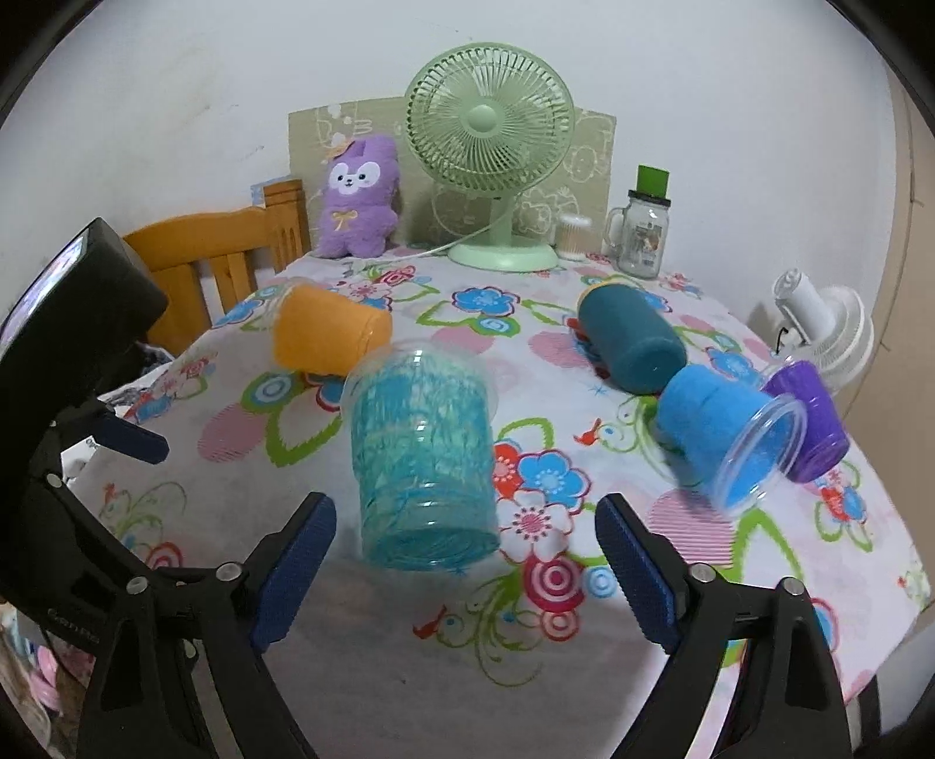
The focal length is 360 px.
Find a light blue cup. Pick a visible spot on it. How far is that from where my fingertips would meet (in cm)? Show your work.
Where the fingertips would meet: at (467, 498), depth ≈ 12.9 cm
Light blue cup: at (416, 404), depth ≈ 13.6 cm
Ahead = object depth - fingertip depth = 13.6 - 12.9 = 0.7 cm
Right of the fingertips ≈ -1.9 cm
Down from the fingertips ≈ -3.5 cm
Distance = sqrt(ahead^2 + right^2 + down^2) = sqrt(0.7^2 + (-1.9)^2 + (-3.5)^2) = 4.0 cm
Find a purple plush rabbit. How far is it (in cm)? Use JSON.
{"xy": [358, 219], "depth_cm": 49.9}
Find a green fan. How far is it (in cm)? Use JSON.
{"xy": [488, 111], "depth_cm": 31.7}
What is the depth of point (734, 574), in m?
0.13
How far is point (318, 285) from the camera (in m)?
0.44
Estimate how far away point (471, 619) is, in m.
0.13
